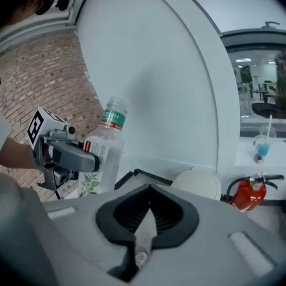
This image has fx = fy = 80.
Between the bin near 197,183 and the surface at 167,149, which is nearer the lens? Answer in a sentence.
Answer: The bin near 197,183 is closer.
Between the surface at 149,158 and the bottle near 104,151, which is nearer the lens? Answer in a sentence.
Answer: The bottle near 104,151 is closer.
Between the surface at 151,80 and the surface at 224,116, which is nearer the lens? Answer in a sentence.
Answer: The surface at 224,116 is closer.
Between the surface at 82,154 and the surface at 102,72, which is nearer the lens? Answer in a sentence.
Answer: The surface at 82,154 is closer.
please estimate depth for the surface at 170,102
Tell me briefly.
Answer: Approximately 15.3 inches.
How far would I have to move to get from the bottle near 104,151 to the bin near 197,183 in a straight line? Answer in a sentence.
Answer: I get 15.0 inches.
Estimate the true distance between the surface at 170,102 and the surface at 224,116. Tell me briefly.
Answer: Best guess: 10.0 inches.
